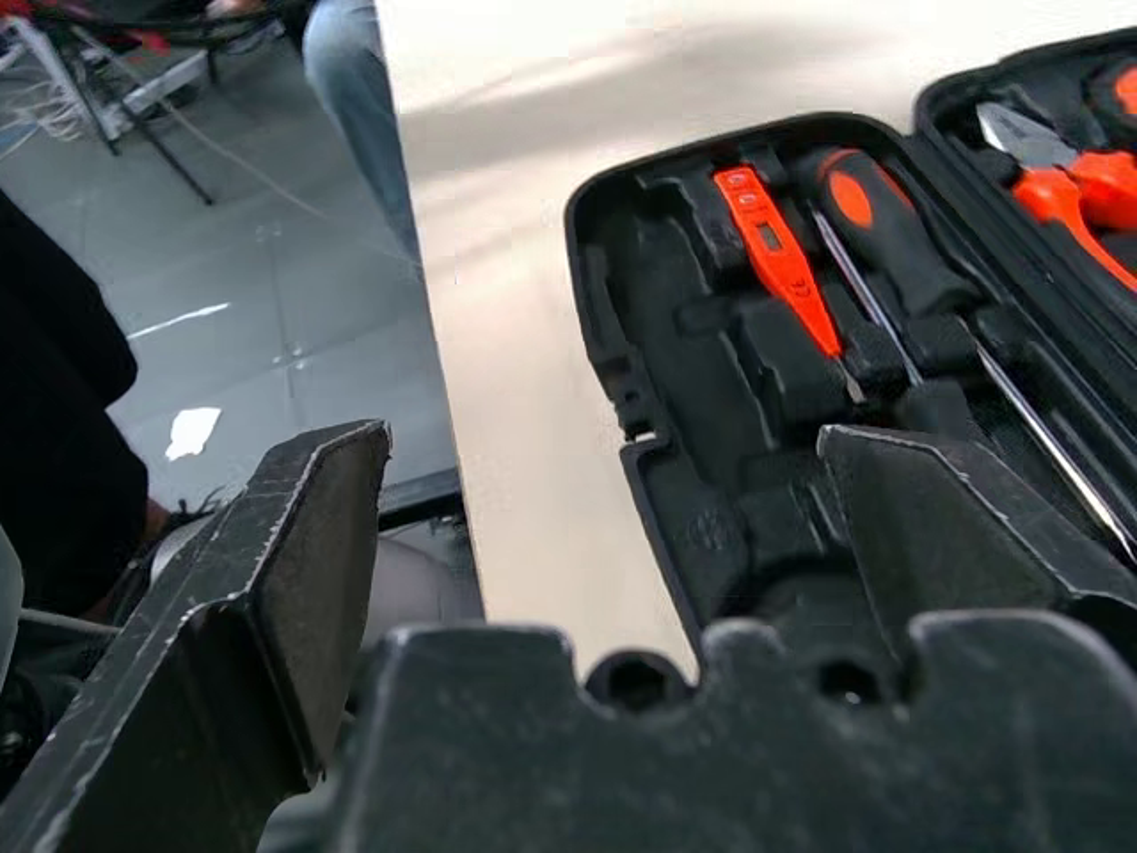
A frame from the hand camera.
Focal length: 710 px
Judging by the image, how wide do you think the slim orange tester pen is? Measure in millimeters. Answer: 19 mm
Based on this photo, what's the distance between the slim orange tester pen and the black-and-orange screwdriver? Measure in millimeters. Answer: 42 mm
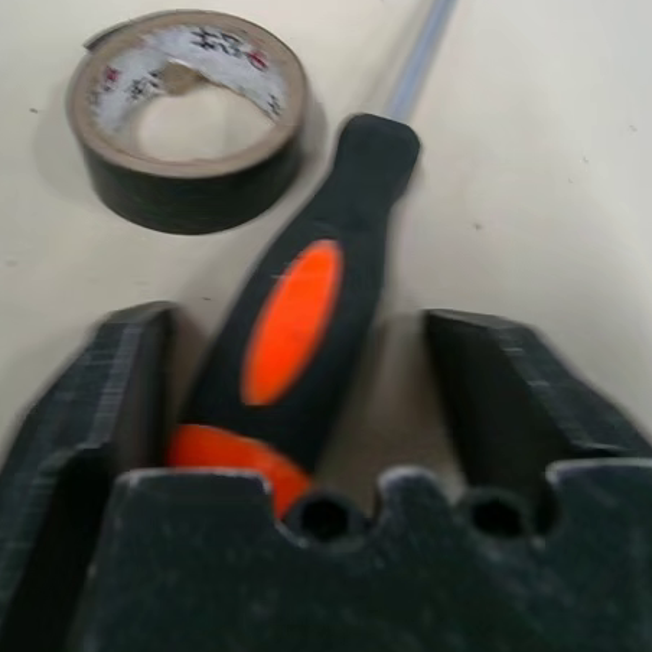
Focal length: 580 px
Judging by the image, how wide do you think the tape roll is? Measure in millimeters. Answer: 44 mm
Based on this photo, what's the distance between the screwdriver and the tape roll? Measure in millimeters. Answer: 64 mm
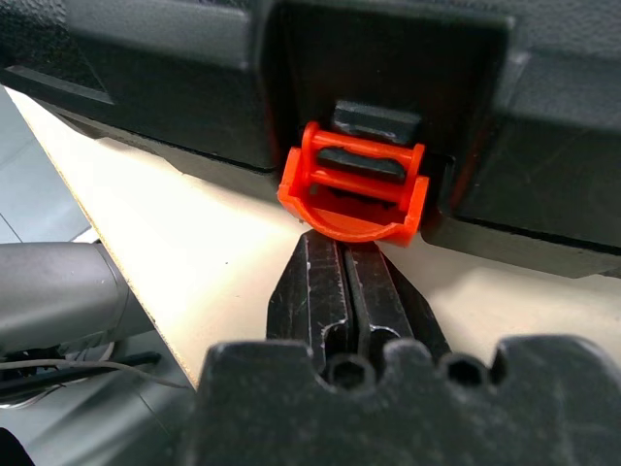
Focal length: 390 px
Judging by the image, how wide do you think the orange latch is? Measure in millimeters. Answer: 27 mm
